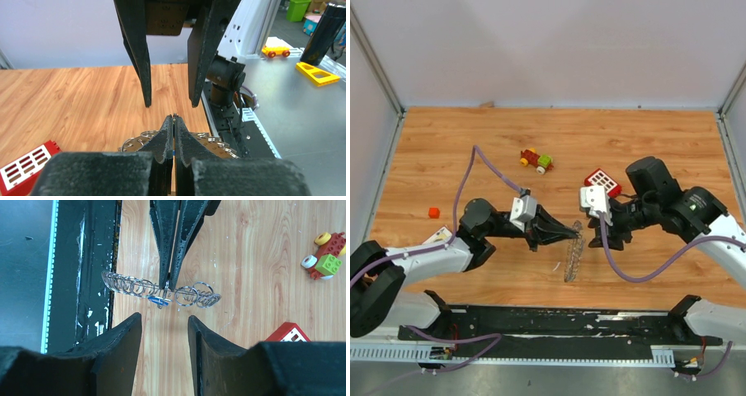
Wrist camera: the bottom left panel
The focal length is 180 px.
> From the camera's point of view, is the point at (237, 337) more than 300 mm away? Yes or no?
Yes
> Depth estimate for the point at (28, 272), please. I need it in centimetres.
35.4 cm
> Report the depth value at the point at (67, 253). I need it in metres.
0.360 m
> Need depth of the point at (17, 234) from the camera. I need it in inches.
14.0 in
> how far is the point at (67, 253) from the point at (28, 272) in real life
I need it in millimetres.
86 mm
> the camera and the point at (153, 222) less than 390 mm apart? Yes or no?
Yes
